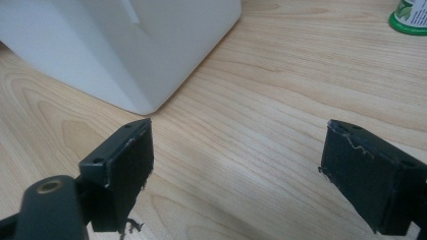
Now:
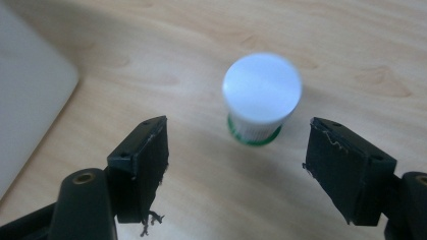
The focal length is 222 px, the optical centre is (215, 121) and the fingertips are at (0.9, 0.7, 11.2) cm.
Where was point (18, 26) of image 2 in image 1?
out of view
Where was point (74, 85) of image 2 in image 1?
[236, 19]
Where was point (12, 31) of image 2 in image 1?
out of view
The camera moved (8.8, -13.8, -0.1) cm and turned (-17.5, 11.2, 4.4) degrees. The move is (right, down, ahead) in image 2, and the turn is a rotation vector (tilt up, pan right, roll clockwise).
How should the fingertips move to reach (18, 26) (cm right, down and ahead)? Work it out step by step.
Same point in image 1: out of view, so can't triangulate
Depth ≈ 13.1 cm
Right of the camera = (x − centre x) × depth ÷ focal length = (18 − 215) × 13.1 ÷ 222 = -11.6 cm
Down from the camera = (y − centre y) × depth ÷ focal length = (26 − 121) × 13.1 ÷ 222 = -5.6 cm
From the fingertips = (right, down, depth) − fingertips = (-11.6, -5.6, 13.1) − (0.9, 0.7, 11.2) = (-12.5, -6.3, 1.9) cm
Is that point where the fingertips would close? no
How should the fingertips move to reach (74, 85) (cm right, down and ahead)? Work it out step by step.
Same point in image 1: (236, 19)
Lens distortion: small
Corrected for the turn = (236, 19) rotated by (17.5, -11.2, -4.4) degrees = (179, -81)
Disparity in y = -81 − 85 = -166 px
Pixels from centre = -81 − 121 = -202 px
Depth = (focal length × move down − pixels from centre × move ahead) ÷ disparity = (222 × (-13.8) − (-202) × (-0.1)) ÷ (-166) = (-3063.6 − 20.2) ÷ (-166) = -3083.8 ÷ (-166) = 18.6 cm
Right of the camera = (x − centre x) × depth ÷ focal length = (74 − 215) × 18.6 ÷ 222 = -11.8 cm
Down from the camera = (y − centre y) × depth ÷ focal length = (85 − 121) × 18.6 ÷ 222 = -3.0 cm
From the fingertips = (right, down, depth) − fingertips = (-11.8, -3.0, 18.6) − (0.9, 0.7, 11.2) = (-12.7, -3.7, 7.4) cm
Is that point where the fingertips would close? no
